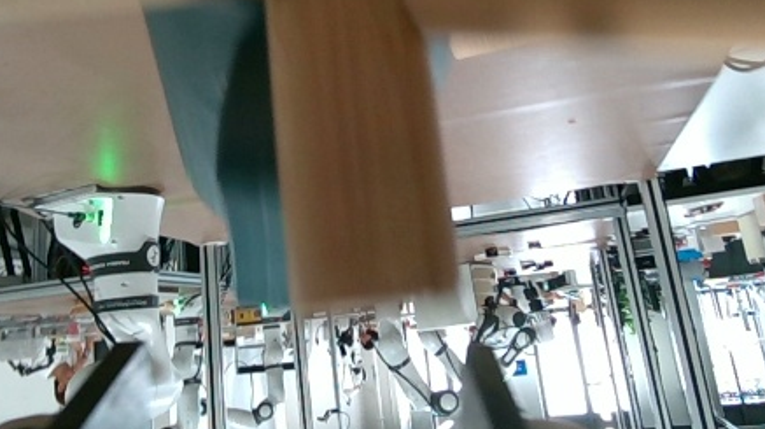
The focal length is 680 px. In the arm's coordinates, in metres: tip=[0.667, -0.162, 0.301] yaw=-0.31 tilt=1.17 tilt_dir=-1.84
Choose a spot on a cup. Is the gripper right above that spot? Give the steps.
Cup: at (214, 86)
Where the gripper would land: above the picture
Gap right in the picture: about -0.005 m
Gap up in the picture: about 0.059 m (measured parallel to the ground, though from here the point appears below the landing spot)
Picture right, in the arm's axes = (cos(yaw), sin(yaw)) = (cos(-0.31), sin(-0.31)) = (0.952, -0.305)
Picture up, in the arm's axes = (-sin(yaw), cos(yaw)) = (0.305, 0.952)
Move = gap right * picture right + gap up * picture up = -0.005 * (0.952, -0.305) + 0.059 * (0.305, 0.952) = (0.013, 0.058) m
New position = tip + move = (0.667, -0.162) + (0.013, 0.058) = (0.680, -0.104) m
Distance to move = sqrt(0.013^2 + 0.058^2) = 0.059 m
Lined up (within 0.02 m)? 0.059 >= 0.02, so no
